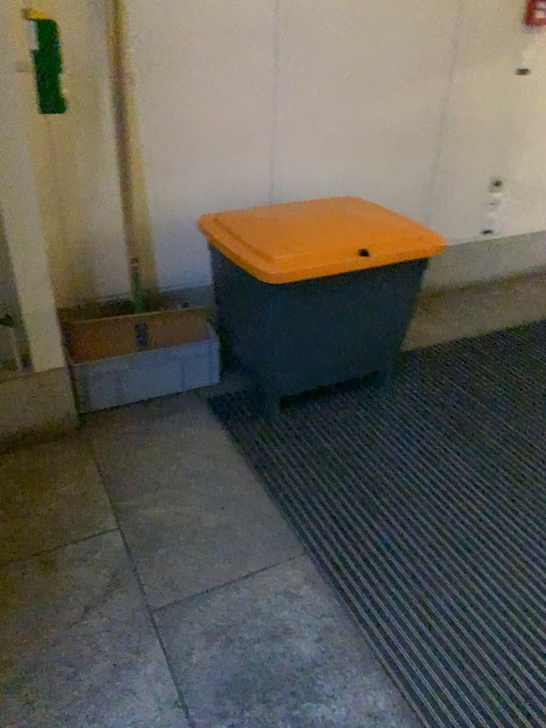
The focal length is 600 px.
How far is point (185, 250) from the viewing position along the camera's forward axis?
2682mm

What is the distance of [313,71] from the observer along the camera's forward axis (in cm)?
252

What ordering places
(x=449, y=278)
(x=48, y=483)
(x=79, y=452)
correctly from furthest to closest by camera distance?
1. (x=449, y=278)
2. (x=79, y=452)
3. (x=48, y=483)

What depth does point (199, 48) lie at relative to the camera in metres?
2.29

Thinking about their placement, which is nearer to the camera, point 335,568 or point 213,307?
point 335,568

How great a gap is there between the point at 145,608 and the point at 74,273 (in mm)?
1423

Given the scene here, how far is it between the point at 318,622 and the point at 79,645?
0.62m

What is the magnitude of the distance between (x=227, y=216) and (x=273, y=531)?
126 cm

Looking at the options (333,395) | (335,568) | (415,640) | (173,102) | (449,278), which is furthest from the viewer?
(449,278)

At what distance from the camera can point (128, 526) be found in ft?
6.24

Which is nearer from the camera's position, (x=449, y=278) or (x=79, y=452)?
(x=79, y=452)

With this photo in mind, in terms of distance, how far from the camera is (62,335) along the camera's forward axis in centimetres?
219

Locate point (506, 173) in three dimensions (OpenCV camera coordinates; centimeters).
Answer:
(126, -98, 324)

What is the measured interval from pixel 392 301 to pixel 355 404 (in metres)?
0.47

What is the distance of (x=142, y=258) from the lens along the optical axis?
2.42m

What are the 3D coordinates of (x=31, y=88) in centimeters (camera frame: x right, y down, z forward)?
(-84, -93, 210)

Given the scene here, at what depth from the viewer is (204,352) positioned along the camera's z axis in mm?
2523

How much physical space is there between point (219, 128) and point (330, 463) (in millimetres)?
1417

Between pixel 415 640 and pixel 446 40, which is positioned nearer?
pixel 415 640

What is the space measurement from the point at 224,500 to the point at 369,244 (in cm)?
103

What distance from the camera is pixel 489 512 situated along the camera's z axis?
6.61 feet

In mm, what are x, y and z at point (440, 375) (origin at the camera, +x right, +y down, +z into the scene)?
(769, 88, 2746)

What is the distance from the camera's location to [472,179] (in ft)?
10.4
